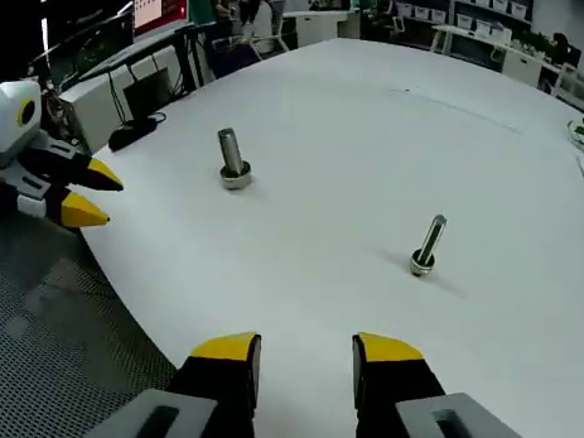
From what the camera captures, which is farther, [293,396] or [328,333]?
[328,333]

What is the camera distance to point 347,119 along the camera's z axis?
0.394m

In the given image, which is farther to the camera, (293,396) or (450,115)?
(450,115)

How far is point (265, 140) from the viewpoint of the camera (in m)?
0.371

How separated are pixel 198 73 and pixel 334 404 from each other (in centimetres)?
234.8

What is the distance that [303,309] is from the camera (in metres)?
0.192

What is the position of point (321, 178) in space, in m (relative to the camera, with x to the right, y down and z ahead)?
(0.033, -0.045, 0.297)

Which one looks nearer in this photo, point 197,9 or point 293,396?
point 293,396

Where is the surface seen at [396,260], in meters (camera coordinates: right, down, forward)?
(0.088, 0.035, 0.211)

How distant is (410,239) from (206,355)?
201 mm

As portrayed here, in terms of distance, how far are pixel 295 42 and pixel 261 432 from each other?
4368 millimetres

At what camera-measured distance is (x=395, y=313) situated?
17.9cm

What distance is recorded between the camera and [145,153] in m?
0.405

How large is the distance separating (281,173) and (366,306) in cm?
18.4

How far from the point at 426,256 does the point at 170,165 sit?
1.143 feet

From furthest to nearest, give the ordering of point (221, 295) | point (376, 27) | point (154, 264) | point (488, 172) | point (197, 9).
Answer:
point (376, 27)
point (197, 9)
point (488, 172)
point (154, 264)
point (221, 295)

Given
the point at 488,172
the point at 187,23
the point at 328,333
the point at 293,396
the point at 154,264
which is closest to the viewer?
the point at 293,396

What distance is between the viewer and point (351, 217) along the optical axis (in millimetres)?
251

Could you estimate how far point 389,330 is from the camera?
0.171m

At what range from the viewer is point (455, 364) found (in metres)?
0.142

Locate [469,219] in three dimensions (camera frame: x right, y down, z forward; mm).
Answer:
(183, 0, 231)

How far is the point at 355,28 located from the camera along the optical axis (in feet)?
11.304

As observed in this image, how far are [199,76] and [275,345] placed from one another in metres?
2.285
